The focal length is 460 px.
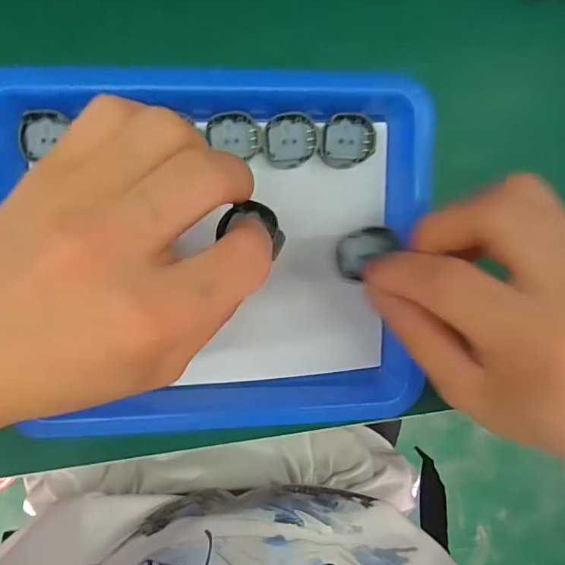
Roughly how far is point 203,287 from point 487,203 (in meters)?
0.107

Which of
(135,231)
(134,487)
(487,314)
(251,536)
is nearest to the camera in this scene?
(135,231)

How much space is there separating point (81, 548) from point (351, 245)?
22.4 cm

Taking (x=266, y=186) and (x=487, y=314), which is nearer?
(x=487, y=314)

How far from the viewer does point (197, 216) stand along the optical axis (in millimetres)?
146

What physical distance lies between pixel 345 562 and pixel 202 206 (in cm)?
22.4

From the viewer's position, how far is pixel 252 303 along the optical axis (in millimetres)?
261

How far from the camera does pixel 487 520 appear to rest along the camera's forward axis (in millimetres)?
1124

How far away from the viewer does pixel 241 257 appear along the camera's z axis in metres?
0.149

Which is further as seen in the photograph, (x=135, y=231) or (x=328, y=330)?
(x=328, y=330)

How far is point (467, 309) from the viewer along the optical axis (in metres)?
0.163

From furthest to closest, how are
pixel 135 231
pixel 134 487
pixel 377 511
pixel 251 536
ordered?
pixel 134 487 > pixel 377 511 > pixel 251 536 > pixel 135 231

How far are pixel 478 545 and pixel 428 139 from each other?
1.230 m

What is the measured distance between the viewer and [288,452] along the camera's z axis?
1.139 feet

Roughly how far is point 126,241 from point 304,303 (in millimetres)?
150

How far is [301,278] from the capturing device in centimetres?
26.5

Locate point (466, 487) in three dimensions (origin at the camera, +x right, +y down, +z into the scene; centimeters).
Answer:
(45.6, 51.3, 112.7)

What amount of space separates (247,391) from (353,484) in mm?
155

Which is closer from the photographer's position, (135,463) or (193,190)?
(193,190)

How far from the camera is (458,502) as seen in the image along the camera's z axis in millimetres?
1135

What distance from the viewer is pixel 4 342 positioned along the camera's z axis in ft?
0.446

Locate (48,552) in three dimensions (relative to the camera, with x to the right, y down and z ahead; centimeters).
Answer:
(-12.8, 14.7, 23.3)

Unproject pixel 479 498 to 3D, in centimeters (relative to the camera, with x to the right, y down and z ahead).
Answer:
(48.8, 53.9, 112.7)
